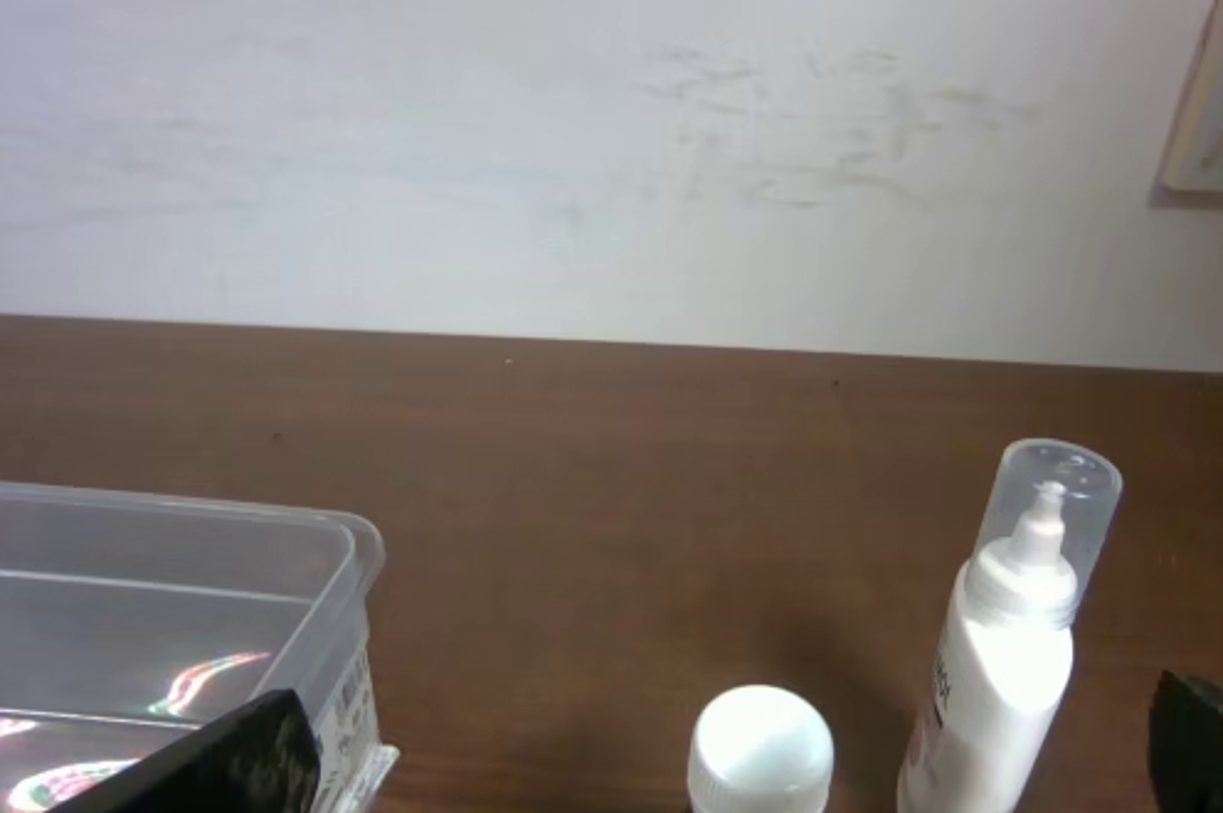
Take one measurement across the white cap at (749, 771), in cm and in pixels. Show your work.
True span ≈ 2.9 cm
Edges: (689, 771), (832, 771)
Span in pixels = 832 − 689 = 143 px
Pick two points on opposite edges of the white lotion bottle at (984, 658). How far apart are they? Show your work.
True span ≈ 3.6 cm
Edges: (937, 645), (1067, 683)
Span in pixels = √((1067 − 937)² + (683 − 645)²) = 135 px
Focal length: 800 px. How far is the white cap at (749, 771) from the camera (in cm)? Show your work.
Distance = focal length × true span / span in pixels = 800 × 2.9 / 143 = 16.2 cm
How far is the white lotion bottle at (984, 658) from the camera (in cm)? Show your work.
Distance = focal length × true span / span in pixels = 800 × 3.6 / 135 = 21.3 cm
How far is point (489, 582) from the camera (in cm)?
37.2
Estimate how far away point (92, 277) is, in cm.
61.1
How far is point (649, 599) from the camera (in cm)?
36.7
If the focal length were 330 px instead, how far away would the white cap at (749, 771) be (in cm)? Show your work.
Distance = focal length × true span / span in pixels = 330 × 2.9 / 143 = 6.7 cm
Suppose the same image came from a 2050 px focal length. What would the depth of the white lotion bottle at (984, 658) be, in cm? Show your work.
Distance = focal length × true span / span in pixels = 2050 × 3.6 / 135 = 54.7 cm
